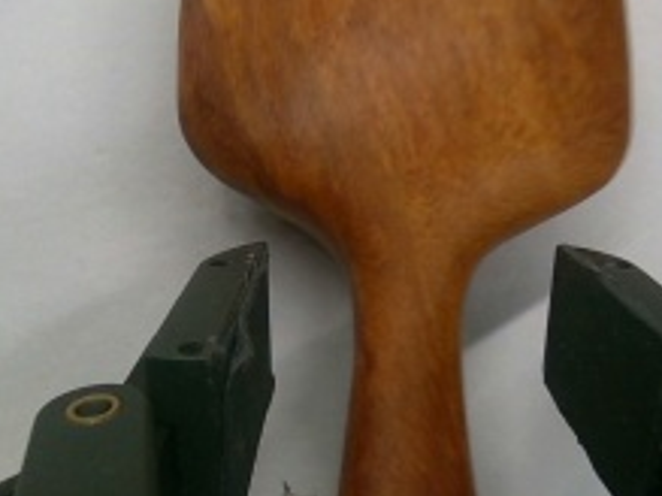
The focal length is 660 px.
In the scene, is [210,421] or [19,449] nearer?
[210,421]

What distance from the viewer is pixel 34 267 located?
14.1 cm

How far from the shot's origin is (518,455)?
127 mm

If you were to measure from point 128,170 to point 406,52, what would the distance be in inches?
3.00

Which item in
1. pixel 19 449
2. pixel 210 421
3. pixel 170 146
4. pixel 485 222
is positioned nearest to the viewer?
pixel 210 421

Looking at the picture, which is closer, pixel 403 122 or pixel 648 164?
pixel 403 122

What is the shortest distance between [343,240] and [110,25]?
107mm

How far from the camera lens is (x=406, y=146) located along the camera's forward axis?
4.09 inches

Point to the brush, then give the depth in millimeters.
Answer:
(406, 152), 104 millimeters

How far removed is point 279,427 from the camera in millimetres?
128

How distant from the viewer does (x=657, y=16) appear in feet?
0.60

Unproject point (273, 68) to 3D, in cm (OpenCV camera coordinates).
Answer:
(-0.9, -2.9, 10.7)

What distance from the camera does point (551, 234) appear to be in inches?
5.93

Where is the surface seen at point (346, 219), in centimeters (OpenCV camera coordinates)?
(0.2, -0.4, 10.2)

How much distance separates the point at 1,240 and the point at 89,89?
4.4 cm

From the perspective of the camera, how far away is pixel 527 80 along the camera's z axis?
0.359ft

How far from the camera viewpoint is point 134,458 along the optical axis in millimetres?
61

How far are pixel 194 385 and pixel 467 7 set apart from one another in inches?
2.97
